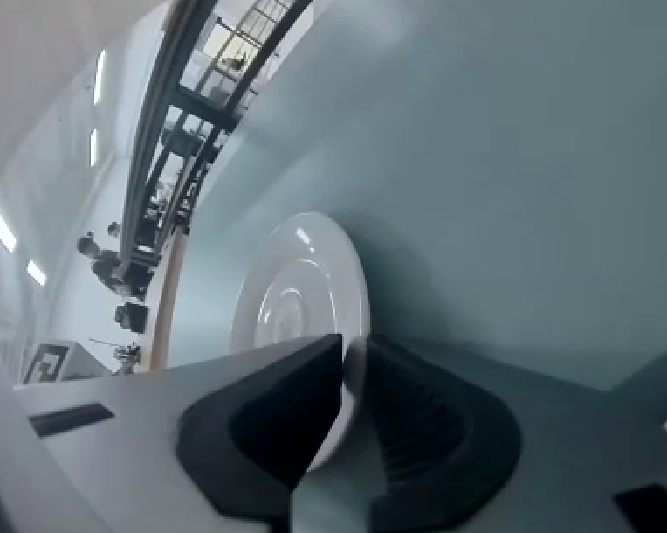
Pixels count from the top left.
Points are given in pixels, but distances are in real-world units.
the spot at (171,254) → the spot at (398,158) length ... 1179 millimeters
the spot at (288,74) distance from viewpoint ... 364 millimeters
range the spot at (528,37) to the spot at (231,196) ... 426 millimeters
